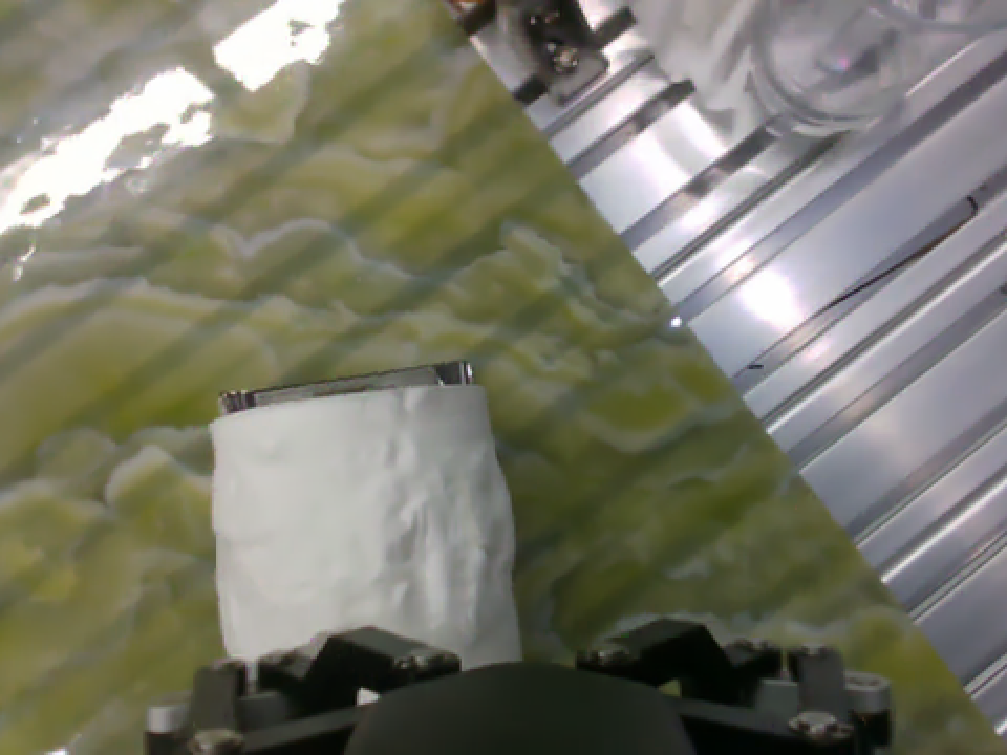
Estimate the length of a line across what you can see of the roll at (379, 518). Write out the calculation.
Physical size ≈ 9.6 cm
Opposite edges: (215, 530), (510, 510)
Apparent size = √((510 - 215)² + (530 - 510)²) = 296 px
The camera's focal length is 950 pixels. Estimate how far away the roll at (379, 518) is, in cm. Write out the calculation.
Distance from the camera = focal length · physical size / apparent size = 950 · 9.6 / 296 = 30.8 cm
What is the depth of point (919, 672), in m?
0.402
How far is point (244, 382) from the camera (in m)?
0.404
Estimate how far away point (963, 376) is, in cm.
41.2
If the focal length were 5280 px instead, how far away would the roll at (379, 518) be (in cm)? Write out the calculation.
Distance from the camera = focal length · physical size / apparent size = 5280 · 9.6 / 296 = 171.2 cm
